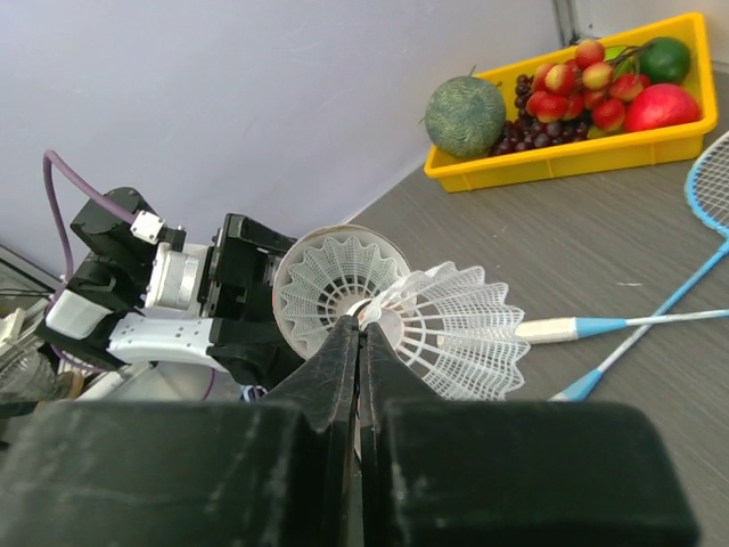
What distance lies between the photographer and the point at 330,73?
743 mm

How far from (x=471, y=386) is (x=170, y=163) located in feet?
2.31

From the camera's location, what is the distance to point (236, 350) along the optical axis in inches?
21.32

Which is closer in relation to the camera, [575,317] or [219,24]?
[575,317]

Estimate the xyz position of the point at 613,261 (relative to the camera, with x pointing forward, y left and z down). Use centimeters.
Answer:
(52.6, -29.3, -1.4)

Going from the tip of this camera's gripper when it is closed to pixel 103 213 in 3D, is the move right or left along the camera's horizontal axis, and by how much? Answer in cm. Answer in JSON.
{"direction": "left", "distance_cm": 22.4}

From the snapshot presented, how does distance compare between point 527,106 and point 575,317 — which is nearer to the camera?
point 575,317

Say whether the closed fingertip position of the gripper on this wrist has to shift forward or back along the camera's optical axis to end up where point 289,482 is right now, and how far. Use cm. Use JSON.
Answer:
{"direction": "back", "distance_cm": 11.0}

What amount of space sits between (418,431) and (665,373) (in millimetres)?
498

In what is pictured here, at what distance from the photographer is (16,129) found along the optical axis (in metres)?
0.62

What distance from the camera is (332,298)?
20.9cm

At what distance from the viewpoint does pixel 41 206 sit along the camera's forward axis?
689 millimetres

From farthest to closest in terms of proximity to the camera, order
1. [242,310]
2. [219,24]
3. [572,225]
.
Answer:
[219,24]
[572,225]
[242,310]

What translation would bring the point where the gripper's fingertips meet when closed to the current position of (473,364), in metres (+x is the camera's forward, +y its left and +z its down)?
(0.017, -0.043, 0.016)

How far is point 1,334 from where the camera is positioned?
848 millimetres

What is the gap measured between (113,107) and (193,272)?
467 mm

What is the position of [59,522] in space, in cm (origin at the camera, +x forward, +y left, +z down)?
(2.9, 2.0, 1.6)

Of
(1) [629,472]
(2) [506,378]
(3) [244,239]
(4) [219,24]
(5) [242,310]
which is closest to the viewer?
(1) [629,472]

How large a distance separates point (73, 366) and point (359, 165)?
2.341ft

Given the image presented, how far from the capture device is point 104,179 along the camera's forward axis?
703mm

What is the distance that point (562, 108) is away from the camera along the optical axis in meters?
0.60

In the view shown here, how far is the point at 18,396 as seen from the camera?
2.763 ft

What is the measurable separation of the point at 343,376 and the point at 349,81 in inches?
29.74

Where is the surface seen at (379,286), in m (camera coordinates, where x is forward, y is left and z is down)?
(0.208, -0.006, 0.006)

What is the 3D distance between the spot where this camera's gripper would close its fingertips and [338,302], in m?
0.06

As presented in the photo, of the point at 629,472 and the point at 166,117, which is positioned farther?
the point at 166,117
